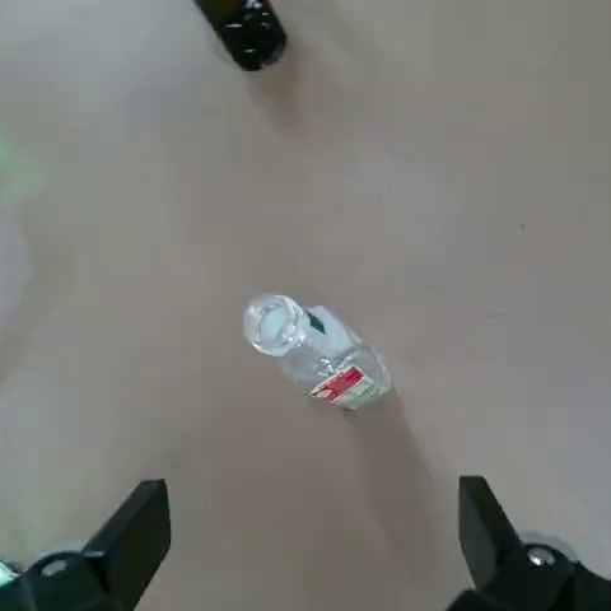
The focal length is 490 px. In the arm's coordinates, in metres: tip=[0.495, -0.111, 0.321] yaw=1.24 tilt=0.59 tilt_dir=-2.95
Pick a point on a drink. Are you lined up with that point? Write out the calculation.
Drink: pixel (322, 355)
Spot straight below the gripper: (452, 496)
Offset right in the image ≈ -0.067 m
Offset up in the image ≈ 0.096 m
Image right, in the arm's axes = (cos(yaw), sin(yaw)) = (cos(1.24), sin(1.24)) = (0.325, 0.946)
Image up, in the arm's axes = (-sin(yaw), cos(yaw)) = (-0.946, 0.325)
Move = offset right × image right + offset up × image up = -0.067 × (0.325, 0.946) + 0.096 × (-0.946, 0.325) = (-0.113, -0.032) m
Goal = tip + move = (0.495, -0.111) + (-0.113, -0.032) = (0.382, -0.143) m
Length of the move = √((-0.113)² + (-0.032)²) = 0.117 m
Lined up (within 0.02 m)? 0.117 ≥ 0.02, so no
